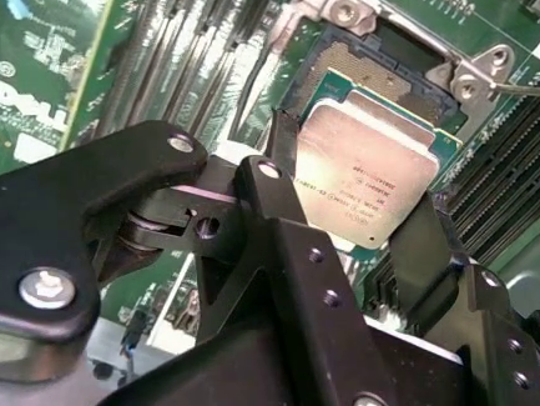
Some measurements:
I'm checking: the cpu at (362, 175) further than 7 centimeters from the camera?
Yes
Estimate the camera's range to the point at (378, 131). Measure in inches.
Approximately 5.5 inches
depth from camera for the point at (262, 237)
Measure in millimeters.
Approximately 90 millimeters
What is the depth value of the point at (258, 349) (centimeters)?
Approximately 7.0 centimeters
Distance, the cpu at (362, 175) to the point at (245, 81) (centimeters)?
Approximately 5.2 centimeters
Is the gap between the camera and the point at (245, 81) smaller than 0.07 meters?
No
